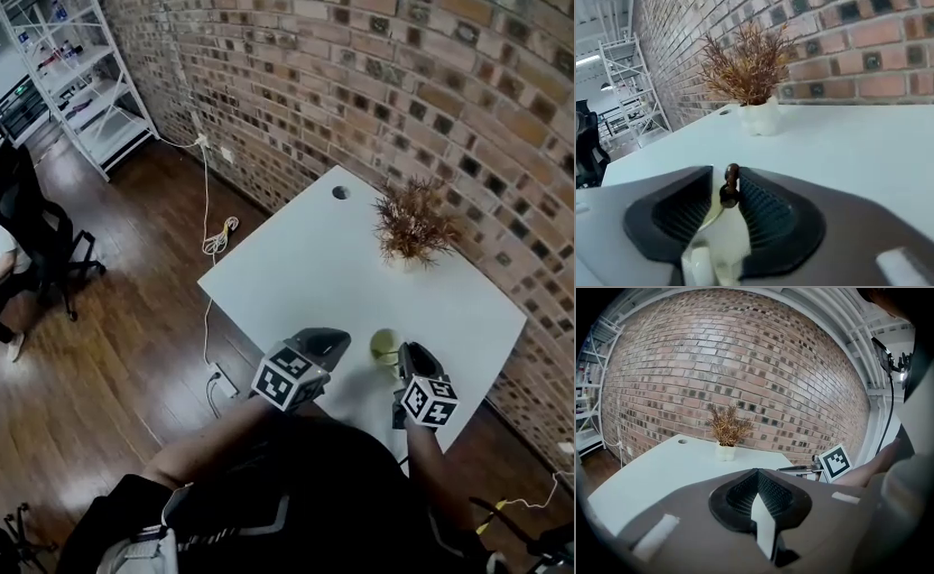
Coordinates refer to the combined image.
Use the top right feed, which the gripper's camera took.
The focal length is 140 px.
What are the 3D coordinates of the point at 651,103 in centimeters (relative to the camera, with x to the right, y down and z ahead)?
(-199.8, -67.2, 229.1)

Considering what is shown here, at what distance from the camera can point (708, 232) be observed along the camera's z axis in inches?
7.48

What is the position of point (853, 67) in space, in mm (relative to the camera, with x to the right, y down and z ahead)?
(251, -163, 299)

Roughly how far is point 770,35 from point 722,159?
1.268 feet

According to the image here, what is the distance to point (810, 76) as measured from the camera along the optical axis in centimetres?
38.3

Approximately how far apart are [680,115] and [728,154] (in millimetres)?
1418

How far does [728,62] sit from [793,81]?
247 millimetres

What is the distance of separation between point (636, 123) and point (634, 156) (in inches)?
82.17

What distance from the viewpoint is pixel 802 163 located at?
10.19 inches

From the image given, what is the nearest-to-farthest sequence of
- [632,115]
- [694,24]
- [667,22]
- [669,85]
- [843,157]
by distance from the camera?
1. [843,157]
2. [694,24]
3. [667,22]
4. [669,85]
5. [632,115]

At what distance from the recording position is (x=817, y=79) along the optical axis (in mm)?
377

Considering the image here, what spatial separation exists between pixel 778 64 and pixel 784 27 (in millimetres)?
179

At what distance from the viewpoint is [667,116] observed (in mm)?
2065

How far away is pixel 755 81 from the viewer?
0.27 meters

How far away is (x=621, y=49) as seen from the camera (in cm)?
134.2

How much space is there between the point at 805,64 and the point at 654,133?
2975mm

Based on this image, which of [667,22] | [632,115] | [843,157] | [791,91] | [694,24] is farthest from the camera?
[632,115]

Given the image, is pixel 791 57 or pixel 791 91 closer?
pixel 791 57

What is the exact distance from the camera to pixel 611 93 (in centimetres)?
306.7

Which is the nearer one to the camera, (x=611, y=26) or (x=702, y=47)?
(x=702, y=47)

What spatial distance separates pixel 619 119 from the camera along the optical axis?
3296 mm

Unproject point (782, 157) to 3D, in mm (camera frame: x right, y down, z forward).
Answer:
(53, 27, 288)

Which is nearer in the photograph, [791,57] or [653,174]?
[653,174]
